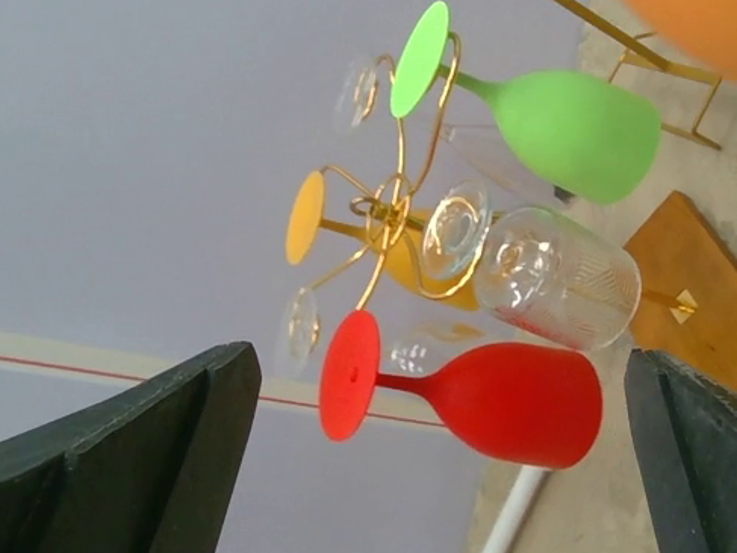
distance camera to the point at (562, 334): 35.0 cm.
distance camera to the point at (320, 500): 73.3 cm.
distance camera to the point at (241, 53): 68.6 cm.
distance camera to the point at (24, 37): 62.4 cm.
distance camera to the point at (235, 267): 69.1 cm.
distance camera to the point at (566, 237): 34.1 cm.
